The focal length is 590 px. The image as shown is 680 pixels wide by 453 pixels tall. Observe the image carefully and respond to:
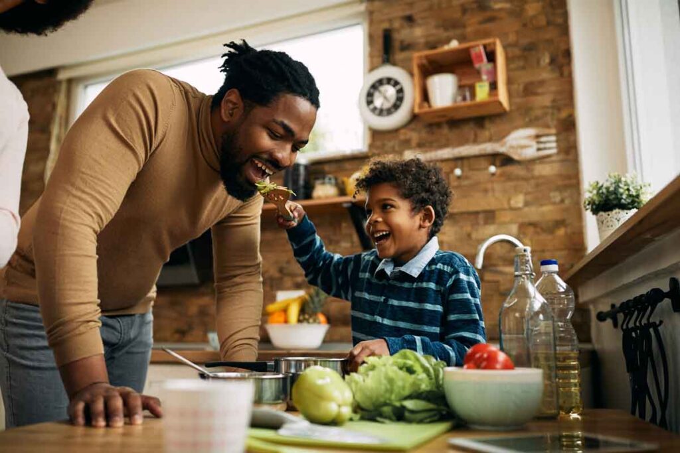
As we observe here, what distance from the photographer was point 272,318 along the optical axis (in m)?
2.98

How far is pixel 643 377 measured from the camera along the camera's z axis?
4.29 ft

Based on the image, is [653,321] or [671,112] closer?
[653,321]

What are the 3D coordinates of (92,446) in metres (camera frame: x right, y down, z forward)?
(-0.29, 0.26, 0.69)

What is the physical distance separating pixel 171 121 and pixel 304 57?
2548 mm

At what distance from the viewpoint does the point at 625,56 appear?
8.59 feet

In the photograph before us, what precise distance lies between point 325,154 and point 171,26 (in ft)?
4.57

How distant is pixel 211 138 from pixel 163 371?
1.79m

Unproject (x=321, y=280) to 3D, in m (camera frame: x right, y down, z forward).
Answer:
(-0.06, 0.18, 1.95)

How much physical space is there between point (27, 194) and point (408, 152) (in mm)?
2695

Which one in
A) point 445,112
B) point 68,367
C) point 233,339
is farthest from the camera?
point 445,112

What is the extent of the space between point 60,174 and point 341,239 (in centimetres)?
227

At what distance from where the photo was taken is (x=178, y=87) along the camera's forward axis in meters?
1.39

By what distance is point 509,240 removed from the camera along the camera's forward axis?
2434mm

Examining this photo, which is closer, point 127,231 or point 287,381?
point 287,381

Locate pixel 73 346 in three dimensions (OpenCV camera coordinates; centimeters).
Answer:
(-43, 19, 96)

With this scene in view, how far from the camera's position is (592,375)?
7.44 feet

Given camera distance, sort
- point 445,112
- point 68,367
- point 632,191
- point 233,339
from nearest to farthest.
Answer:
point 68,367 < point 233,339 < point 632,191 < point 445,112

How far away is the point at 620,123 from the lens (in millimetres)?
2689

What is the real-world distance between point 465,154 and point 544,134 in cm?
39

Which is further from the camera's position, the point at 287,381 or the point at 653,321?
the point at 653,321

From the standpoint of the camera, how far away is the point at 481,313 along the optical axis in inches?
62.6

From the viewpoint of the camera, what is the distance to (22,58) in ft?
13.6
